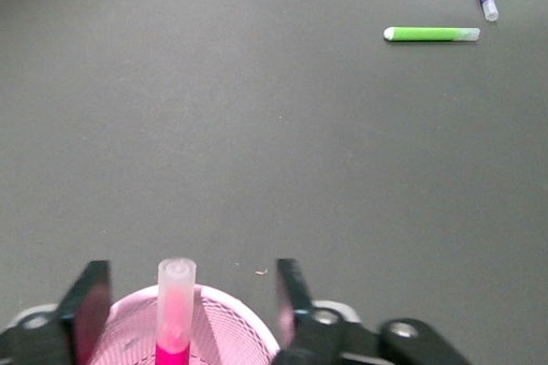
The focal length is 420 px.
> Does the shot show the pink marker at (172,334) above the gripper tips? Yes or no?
No.
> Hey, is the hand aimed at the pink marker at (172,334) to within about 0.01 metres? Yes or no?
No.
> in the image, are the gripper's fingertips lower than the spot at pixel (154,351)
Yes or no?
No.
